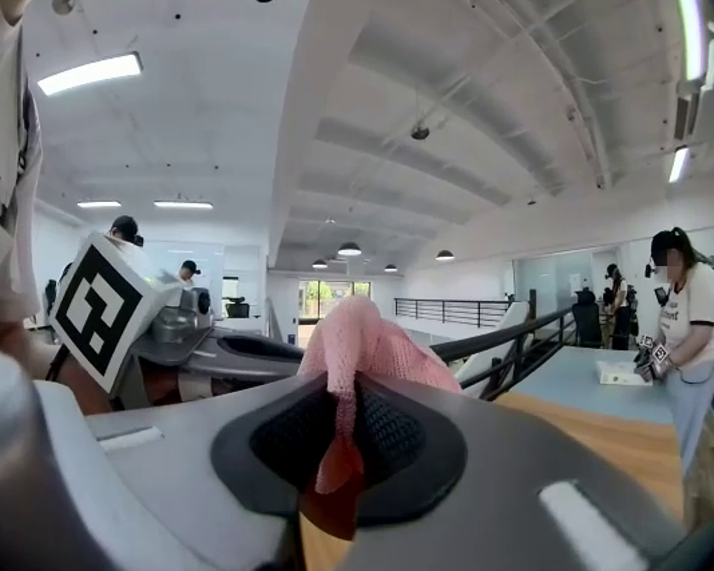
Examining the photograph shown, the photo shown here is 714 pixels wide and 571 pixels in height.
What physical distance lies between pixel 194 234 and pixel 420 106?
591.7 cm

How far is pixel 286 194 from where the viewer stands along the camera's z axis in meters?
1.771

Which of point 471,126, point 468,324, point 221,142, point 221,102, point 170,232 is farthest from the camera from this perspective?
point 468,324

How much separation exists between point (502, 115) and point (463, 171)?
1738 millimetres

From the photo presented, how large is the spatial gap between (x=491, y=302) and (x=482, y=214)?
2797mm

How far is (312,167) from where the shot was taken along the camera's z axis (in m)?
3.691

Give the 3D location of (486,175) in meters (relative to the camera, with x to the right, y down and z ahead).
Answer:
(2.957, -2.418, 3.792)

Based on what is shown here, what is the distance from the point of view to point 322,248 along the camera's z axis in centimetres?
751.6

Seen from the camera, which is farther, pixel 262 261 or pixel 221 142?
pixel 262 261

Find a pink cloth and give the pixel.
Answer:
[365, 349]

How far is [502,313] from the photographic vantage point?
17.958ft

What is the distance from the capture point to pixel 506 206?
4913 millimetres

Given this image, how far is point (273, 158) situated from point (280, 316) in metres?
5.546

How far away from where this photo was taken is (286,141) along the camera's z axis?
3.410ft

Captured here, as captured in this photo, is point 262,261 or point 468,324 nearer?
point 262,261

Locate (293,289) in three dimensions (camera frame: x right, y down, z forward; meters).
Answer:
(-2.364, 0.169, 7.319)

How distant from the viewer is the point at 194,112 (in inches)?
72.06

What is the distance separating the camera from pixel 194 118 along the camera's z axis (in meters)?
1.929
